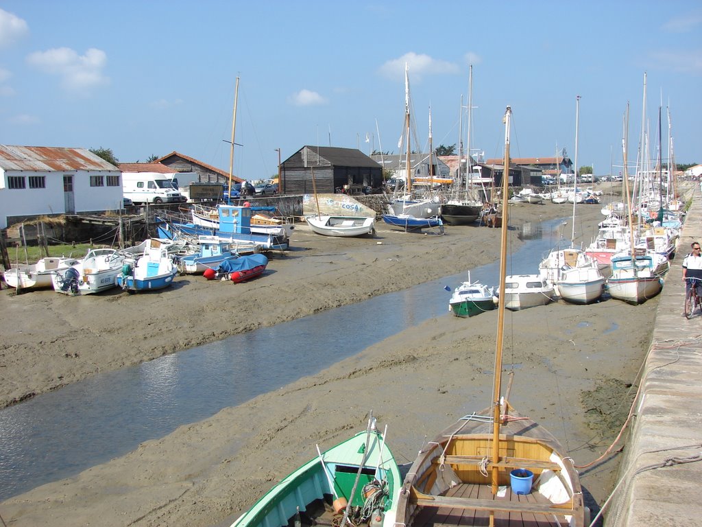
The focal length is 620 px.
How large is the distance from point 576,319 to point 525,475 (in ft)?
45.4

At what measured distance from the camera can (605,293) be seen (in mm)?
25938

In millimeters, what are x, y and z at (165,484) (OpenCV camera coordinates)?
(-3367, 4014, 11297)

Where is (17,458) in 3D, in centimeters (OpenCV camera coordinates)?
(-694, 405, 1295)

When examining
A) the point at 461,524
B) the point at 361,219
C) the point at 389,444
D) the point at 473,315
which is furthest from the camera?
the point at 361,219

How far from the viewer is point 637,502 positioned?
302 inches

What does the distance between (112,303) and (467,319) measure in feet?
44.8

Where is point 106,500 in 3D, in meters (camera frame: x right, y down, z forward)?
(-4.23, 4.10, 10.76)

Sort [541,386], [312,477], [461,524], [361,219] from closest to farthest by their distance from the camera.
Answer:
1. [461,524]
2. [312,477]
3. [541,386]
4. [361,219]

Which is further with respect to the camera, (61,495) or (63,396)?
(63,396)

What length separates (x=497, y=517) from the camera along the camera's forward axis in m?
8.43

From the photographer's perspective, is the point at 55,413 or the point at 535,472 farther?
the point at 55,413

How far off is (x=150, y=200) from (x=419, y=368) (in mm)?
33481

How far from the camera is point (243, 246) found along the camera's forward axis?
33406 mm

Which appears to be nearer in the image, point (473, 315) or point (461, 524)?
point (461, 524)

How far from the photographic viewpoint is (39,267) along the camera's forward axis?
1006 inches

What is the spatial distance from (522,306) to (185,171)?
44.6 m

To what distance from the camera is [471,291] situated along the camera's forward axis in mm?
23984

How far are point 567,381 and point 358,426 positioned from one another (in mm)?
5761

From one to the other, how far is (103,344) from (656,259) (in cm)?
2258

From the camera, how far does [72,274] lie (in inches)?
979

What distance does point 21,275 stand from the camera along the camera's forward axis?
24781mm

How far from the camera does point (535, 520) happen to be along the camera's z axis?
828 centimetres
